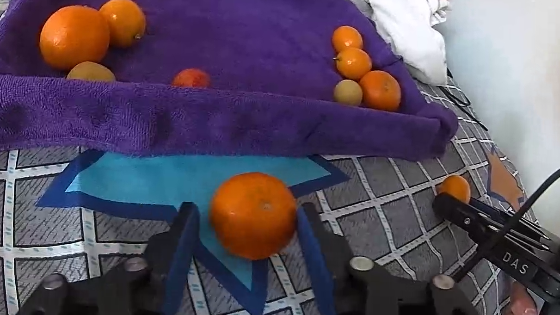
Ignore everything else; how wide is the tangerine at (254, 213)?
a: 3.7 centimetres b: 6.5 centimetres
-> a
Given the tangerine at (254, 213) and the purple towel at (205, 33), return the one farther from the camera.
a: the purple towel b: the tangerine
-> a
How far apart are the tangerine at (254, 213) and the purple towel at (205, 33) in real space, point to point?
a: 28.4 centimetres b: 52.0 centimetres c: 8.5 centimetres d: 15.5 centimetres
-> d
